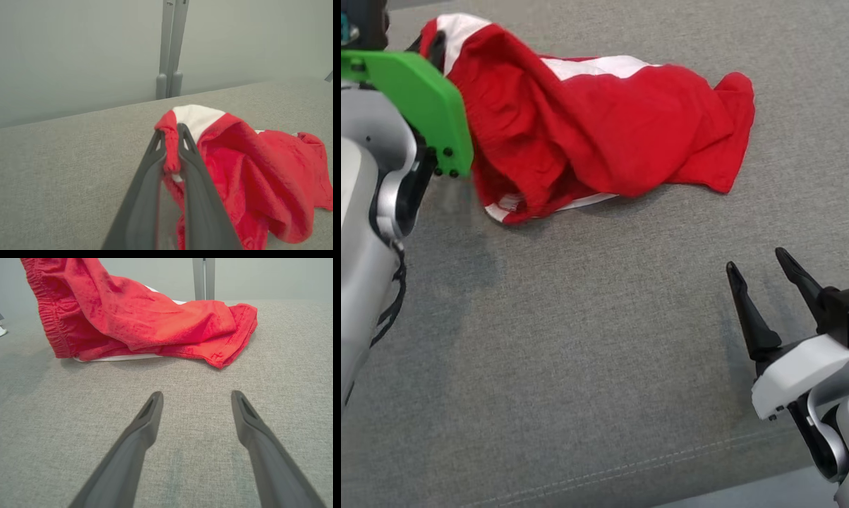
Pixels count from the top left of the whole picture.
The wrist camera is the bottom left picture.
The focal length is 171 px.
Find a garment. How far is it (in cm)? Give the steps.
Location: (142, 317)
Opposite edges: (38, 307), (257, 318)
Apparent size = √((257 − 38)² + (318 − 307)²) = 219 px
Physical size ≈ 26.3 cm
Distance = focal length × physical size ÷ apparent size = 171 × 26.3 ÷ 219 = 20.5 cm
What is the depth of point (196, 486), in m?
0.13
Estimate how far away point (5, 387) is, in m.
0.22
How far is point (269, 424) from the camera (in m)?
0.15
